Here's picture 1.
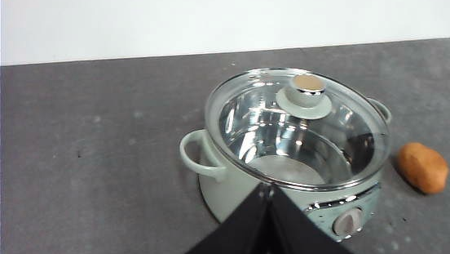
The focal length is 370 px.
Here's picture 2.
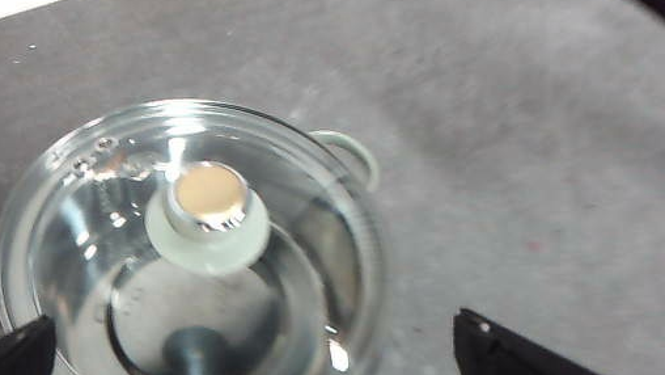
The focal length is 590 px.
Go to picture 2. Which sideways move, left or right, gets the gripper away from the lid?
right
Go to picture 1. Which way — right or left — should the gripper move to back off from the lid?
left
